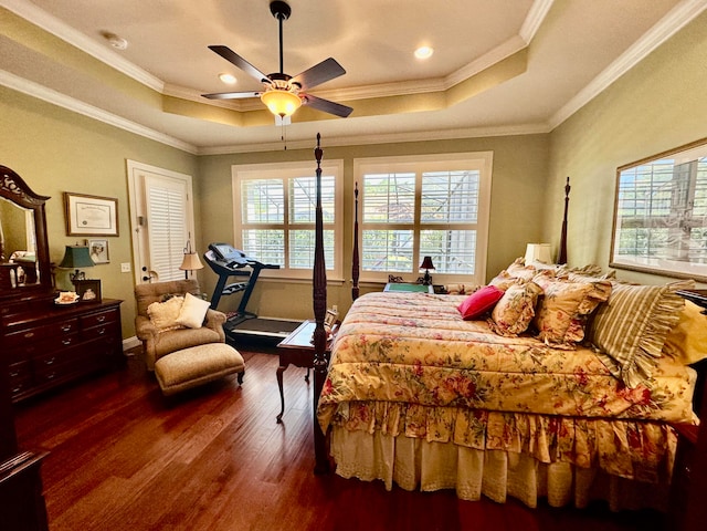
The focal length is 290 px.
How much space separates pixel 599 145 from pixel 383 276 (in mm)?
2616

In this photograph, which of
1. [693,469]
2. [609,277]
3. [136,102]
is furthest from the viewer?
[136,102]

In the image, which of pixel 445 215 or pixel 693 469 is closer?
pixel 693 469

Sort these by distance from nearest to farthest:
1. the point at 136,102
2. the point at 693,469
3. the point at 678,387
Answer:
the point at 693,469 < the point at 678,387 < the point at 136,102

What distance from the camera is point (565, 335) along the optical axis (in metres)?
1.59

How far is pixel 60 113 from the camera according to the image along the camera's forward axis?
288 cm

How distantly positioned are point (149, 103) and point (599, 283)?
13.7 feet

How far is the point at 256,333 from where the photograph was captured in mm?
3826

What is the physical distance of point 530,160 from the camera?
3.54 metres

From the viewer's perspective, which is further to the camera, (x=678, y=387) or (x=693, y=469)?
(x=678, y=387)

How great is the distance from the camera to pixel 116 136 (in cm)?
342

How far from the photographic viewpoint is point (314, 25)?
2227 mm

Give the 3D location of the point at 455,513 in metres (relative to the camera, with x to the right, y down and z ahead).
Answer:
(0.55, 1.34, 1.56)

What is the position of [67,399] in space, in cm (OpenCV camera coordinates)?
(-251, 118, 254)

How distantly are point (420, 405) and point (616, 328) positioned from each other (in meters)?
1.09

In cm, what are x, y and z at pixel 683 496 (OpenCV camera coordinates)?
(139, 97, 122)

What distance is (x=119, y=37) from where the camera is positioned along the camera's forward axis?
234 centimetres

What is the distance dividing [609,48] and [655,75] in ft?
1.22

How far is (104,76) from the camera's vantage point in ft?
8.48

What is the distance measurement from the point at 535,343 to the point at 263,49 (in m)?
3.07

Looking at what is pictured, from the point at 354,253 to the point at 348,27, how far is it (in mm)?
2236

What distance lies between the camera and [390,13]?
2.10m
